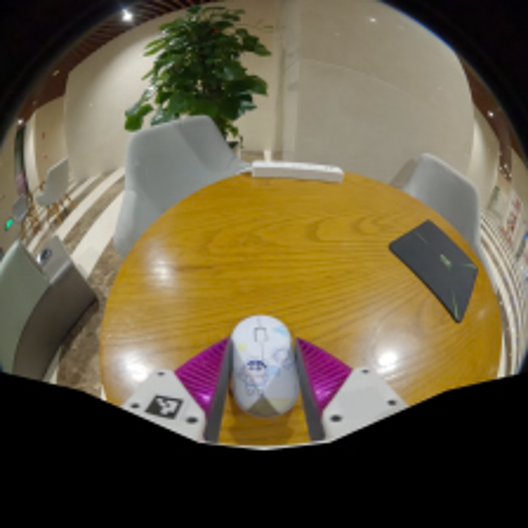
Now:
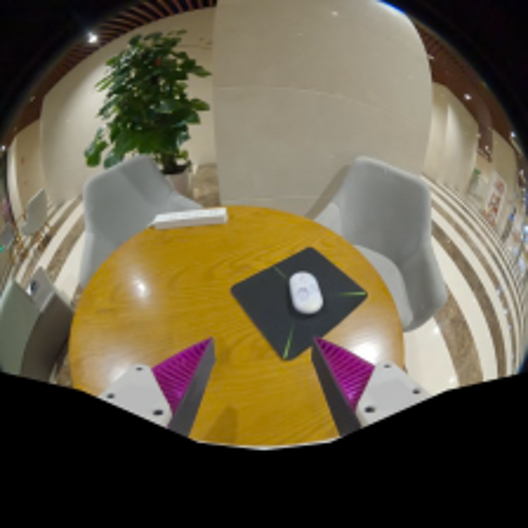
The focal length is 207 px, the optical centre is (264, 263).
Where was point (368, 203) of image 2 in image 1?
[433, 198]
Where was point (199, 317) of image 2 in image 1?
[369, 276]
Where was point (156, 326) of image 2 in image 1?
[311, 289]
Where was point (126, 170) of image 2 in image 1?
[182, 128]
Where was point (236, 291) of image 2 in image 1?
[395, 249]
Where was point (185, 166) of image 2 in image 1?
[234, 143]
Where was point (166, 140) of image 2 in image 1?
[226, 107]
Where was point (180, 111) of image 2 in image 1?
[245, 81]
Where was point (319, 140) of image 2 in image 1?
[392, 130]
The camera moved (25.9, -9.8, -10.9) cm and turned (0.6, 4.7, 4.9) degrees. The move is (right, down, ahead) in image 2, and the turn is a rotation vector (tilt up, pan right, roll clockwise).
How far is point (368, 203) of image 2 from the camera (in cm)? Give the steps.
Same point in image 1: (433, 198)
Lens distortion: too large to triangulate
Estimated depth ≈ 96.5 cm
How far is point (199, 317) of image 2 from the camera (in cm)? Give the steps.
Same point in image 1: (369, 276)
Lens distortion: too large to triangulate
Estimated depth ≈ 38.8 cm
